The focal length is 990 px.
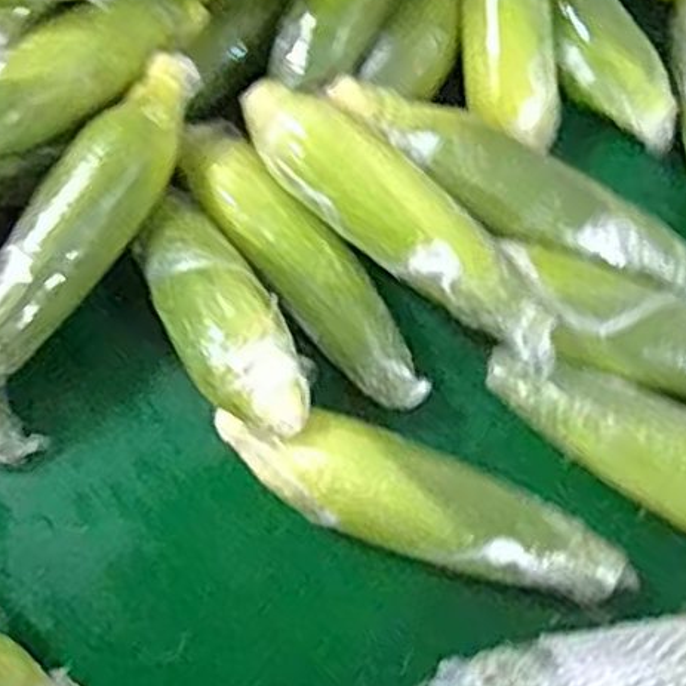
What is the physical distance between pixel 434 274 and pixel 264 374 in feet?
0.39

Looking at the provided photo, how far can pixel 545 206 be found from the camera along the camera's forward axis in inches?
25.39

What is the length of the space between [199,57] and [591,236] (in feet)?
1.00

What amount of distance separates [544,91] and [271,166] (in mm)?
201

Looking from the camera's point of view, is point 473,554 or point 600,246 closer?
point 473,554

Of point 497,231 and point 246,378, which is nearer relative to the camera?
point 246,378

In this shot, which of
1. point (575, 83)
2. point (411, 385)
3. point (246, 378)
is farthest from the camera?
point (575, 83)

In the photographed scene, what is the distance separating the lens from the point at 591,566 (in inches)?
23.60

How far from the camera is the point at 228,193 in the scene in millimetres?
651

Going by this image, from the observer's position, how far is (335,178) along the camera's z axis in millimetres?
614

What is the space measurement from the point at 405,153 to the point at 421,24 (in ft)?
0.36

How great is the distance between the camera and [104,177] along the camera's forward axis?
61.3 cm

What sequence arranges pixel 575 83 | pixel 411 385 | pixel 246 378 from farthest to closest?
1. pixel 575 83
2. pixel 411 385
3. pixel 246 378

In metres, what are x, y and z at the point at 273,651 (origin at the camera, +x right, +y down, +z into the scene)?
(-0.045, 0.195, 0.643)

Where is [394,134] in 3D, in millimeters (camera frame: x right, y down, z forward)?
(34, -138, 643)

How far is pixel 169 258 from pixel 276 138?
4.01 inches

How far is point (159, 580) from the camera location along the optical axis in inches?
25.26

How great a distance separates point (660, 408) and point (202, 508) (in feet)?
0.97

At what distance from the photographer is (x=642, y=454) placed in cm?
60.6

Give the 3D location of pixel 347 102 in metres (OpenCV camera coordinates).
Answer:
(0.003, -0.158, 0.642)

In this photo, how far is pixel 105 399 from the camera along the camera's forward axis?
657 millimetres

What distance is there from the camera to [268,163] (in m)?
0.62

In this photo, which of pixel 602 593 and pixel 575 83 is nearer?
pixel 602 593
